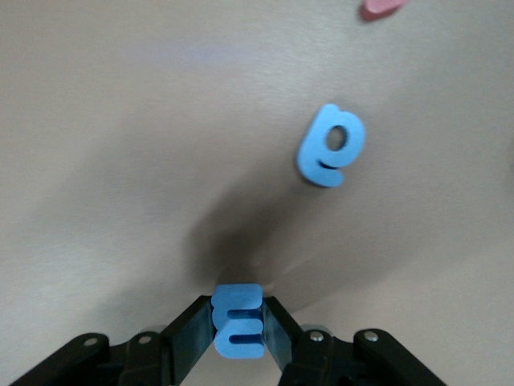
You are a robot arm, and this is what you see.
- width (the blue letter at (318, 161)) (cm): 2.3
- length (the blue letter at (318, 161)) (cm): 3.3
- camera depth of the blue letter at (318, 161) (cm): 13.9
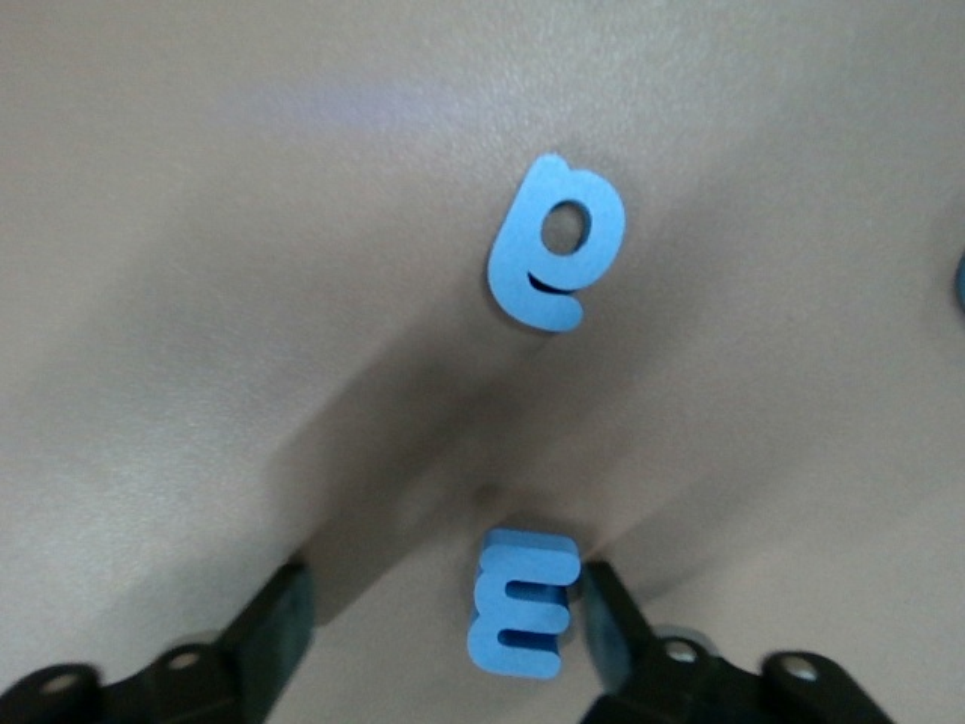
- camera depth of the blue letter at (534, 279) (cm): 12.5
